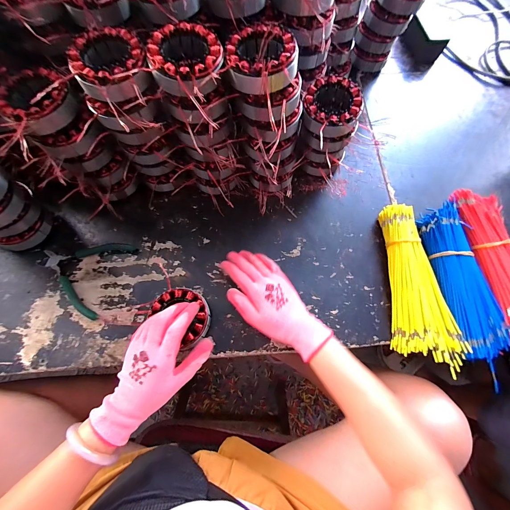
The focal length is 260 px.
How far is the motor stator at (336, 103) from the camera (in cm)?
39.5
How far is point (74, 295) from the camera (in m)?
0.429
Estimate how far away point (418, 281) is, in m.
0.405
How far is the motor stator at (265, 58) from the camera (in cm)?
31.7
